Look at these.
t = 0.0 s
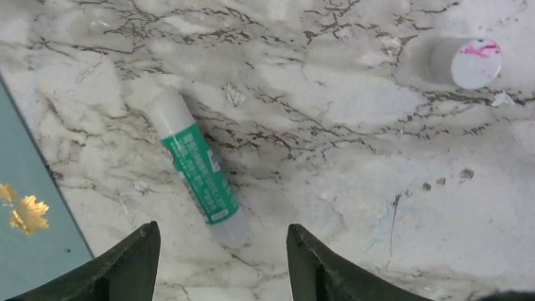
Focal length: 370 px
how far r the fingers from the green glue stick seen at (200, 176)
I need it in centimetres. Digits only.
3.5
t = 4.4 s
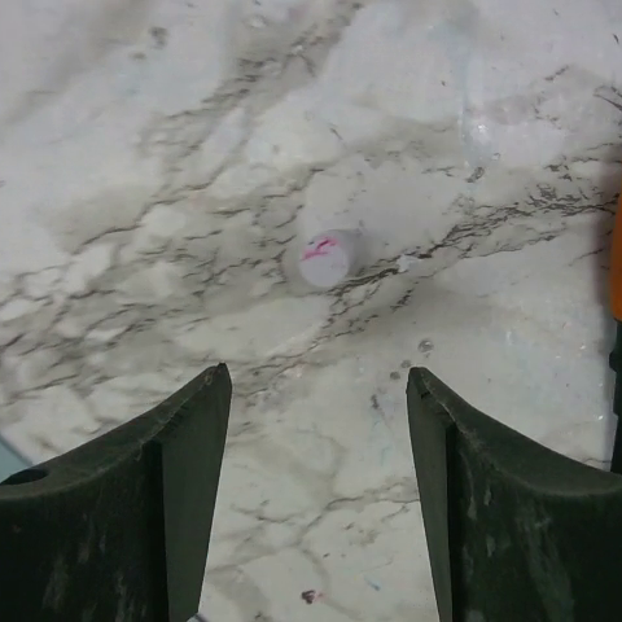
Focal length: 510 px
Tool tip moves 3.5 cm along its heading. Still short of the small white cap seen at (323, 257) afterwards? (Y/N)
Y
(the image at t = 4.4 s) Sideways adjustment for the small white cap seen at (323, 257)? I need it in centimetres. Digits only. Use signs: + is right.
0.1
